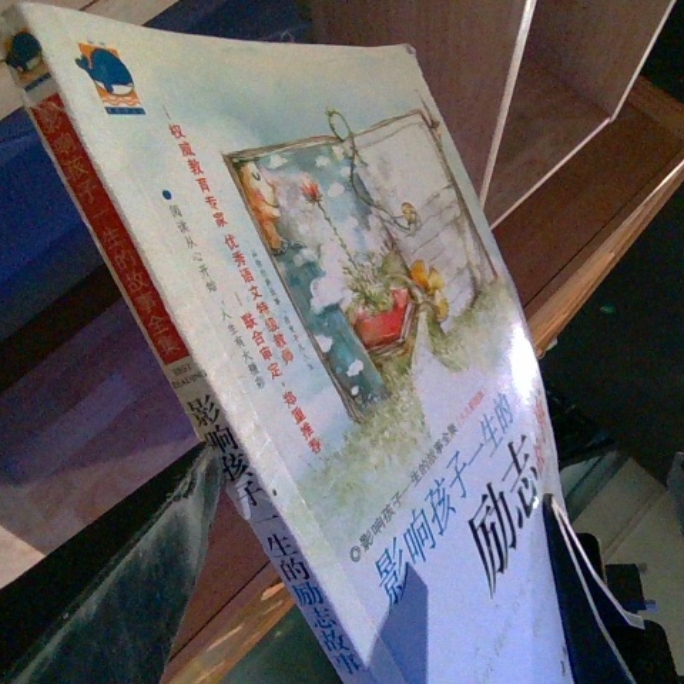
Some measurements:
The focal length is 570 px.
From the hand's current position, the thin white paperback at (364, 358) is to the left.
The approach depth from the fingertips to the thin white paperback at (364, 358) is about 0.046 m.
